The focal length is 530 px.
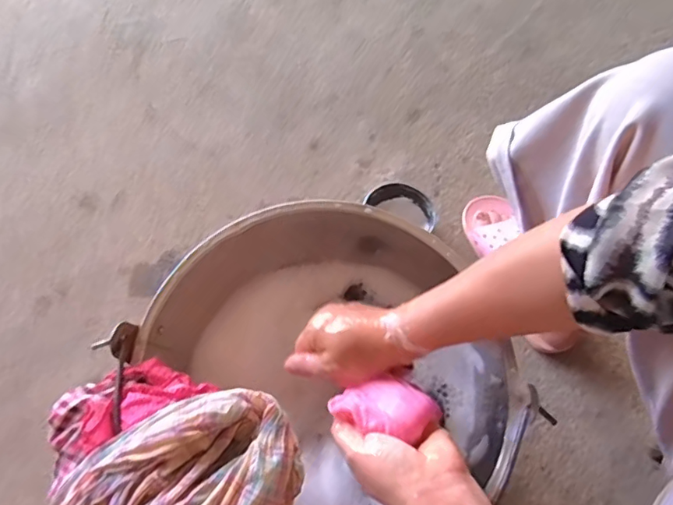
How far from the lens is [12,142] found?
0.903 metres

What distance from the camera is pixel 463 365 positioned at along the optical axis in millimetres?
532

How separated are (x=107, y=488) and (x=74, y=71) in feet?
2.606

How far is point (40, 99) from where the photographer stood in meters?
0.925

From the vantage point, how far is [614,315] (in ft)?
1.036

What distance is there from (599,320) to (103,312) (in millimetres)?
693

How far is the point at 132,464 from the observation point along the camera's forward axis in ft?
1.263

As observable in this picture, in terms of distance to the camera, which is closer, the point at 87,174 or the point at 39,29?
the point at 87,174

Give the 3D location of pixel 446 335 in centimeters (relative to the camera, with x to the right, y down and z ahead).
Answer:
(8.6, 6.4, 40.7)

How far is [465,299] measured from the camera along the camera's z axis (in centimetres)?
38.3

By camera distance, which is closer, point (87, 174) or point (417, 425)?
point (417, 425)

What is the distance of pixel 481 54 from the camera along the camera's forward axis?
35.48 inches

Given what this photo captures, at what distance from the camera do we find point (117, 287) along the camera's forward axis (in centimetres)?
80.6

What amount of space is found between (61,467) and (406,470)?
27.7 centimetres

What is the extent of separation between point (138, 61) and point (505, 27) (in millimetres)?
666

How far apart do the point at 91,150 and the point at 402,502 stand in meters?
0.772

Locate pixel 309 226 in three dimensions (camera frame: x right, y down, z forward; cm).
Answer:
(-3.2, -3.2, 65.3)

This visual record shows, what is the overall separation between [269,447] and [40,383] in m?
0.529

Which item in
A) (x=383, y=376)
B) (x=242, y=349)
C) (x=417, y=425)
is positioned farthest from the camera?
(x=242, y=349)

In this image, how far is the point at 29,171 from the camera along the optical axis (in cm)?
88.3

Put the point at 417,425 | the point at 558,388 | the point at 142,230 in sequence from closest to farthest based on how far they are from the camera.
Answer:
the point at 417,425 < the point at 558,388 < the point at 142,230

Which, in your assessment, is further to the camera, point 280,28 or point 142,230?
point 280,28

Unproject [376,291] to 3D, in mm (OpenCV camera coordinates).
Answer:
(46, 43, 593)
